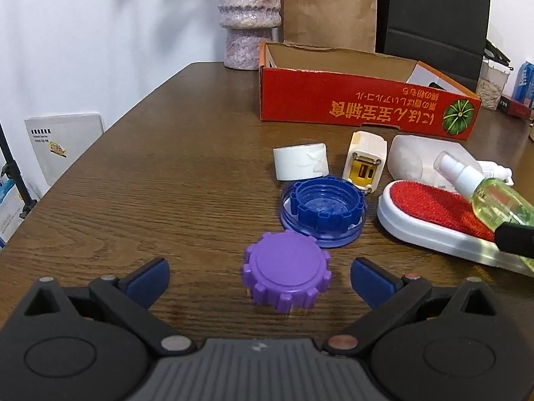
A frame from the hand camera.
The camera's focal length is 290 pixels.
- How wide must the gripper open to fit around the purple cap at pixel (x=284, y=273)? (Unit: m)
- approx. 0.052 m
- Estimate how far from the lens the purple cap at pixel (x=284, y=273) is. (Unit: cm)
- approx. 15.4 cm
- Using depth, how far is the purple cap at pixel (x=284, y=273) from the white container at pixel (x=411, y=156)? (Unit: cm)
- approx. 15.8 cm
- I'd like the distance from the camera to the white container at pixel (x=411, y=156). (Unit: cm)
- approx. 22.5 cm
